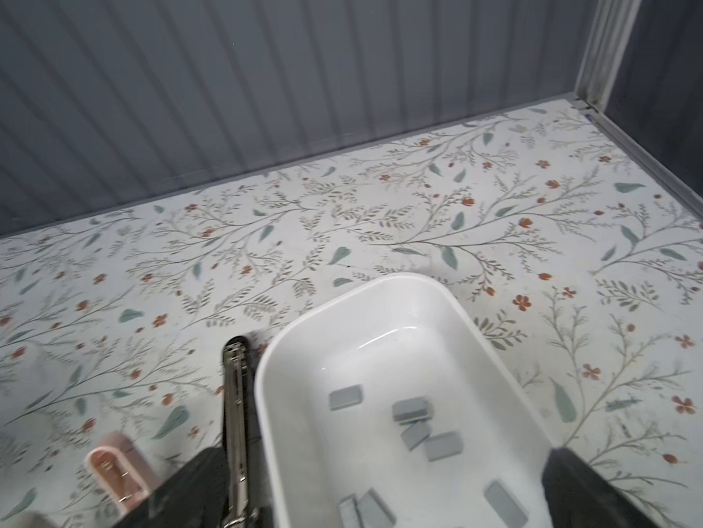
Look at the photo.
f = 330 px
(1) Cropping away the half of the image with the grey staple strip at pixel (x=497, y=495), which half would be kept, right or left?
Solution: left
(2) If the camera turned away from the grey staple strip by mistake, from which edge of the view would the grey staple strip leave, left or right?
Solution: right
